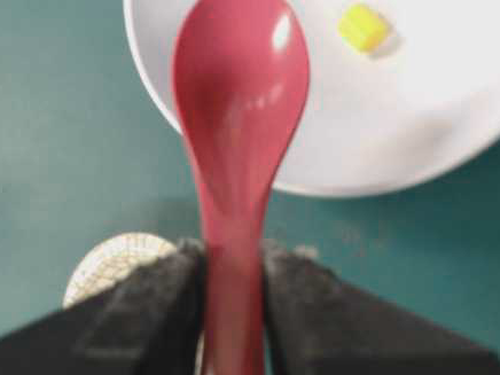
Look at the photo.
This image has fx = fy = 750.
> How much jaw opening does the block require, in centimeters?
1.8
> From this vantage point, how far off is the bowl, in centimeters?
25.8
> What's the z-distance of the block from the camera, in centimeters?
27.7
